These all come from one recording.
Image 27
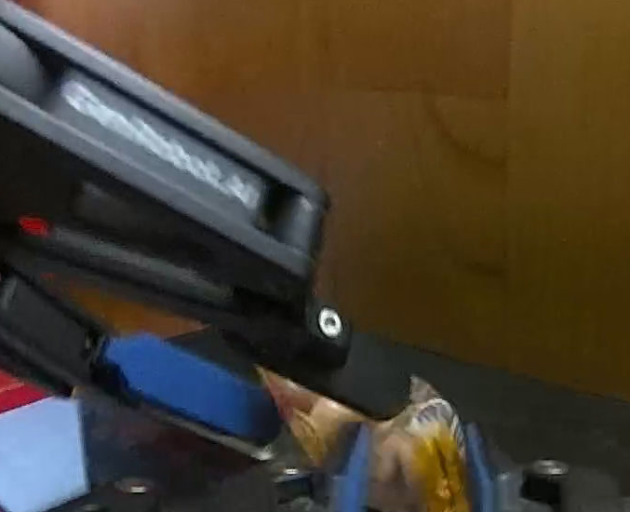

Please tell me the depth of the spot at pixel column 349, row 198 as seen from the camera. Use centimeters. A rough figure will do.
33
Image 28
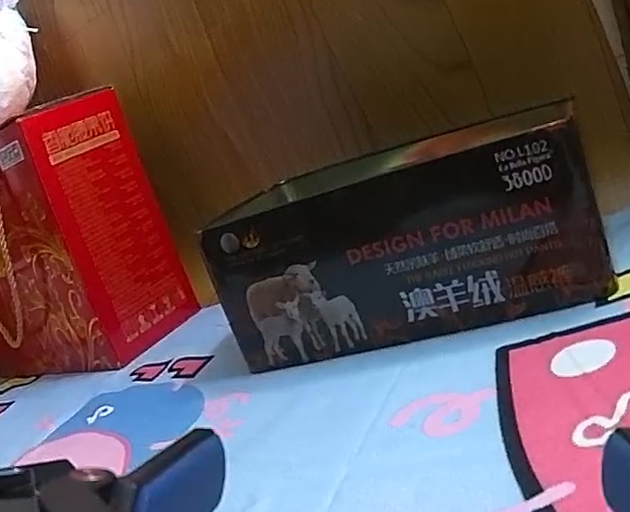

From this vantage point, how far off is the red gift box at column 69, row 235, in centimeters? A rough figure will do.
47
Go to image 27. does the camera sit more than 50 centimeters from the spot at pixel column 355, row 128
nope
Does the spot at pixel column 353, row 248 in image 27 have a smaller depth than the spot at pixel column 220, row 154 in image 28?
yep
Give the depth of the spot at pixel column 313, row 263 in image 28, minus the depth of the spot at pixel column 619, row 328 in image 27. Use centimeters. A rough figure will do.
6
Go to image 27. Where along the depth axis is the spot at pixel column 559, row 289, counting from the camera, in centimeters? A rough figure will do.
29
